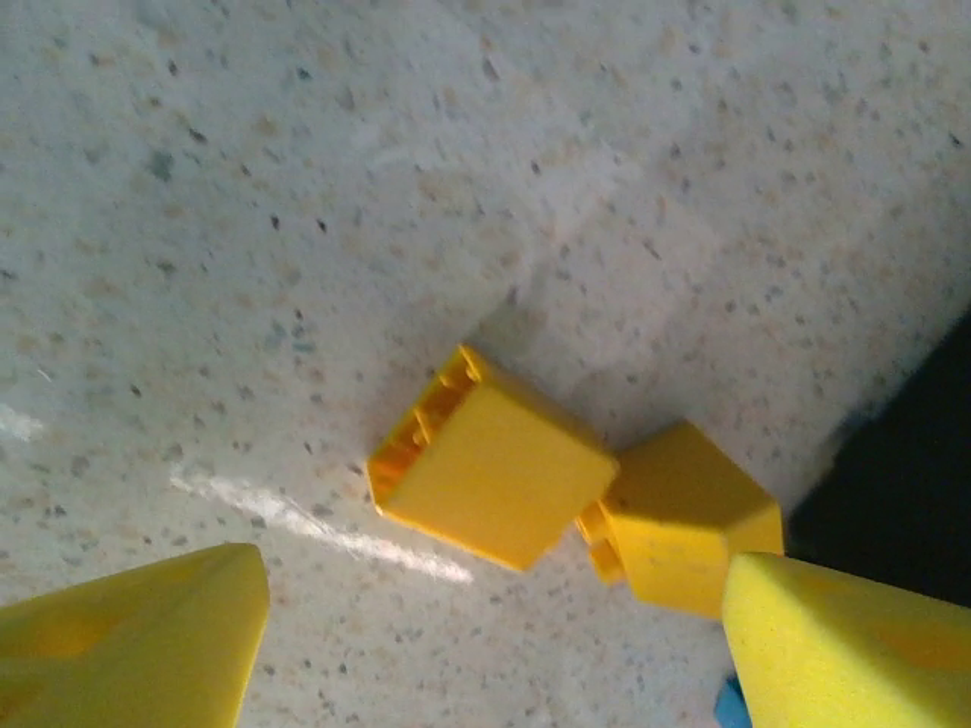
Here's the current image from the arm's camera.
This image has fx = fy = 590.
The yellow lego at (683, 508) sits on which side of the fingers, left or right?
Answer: Right, no doubt.
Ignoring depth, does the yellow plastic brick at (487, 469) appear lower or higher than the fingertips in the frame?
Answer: In the frame, the yellow plastic brick at (487, 469) appears higher than the fingertips.
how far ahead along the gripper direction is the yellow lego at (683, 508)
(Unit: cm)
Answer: Close to 2.5 cm.
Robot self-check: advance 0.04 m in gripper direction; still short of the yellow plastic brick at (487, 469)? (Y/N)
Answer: N
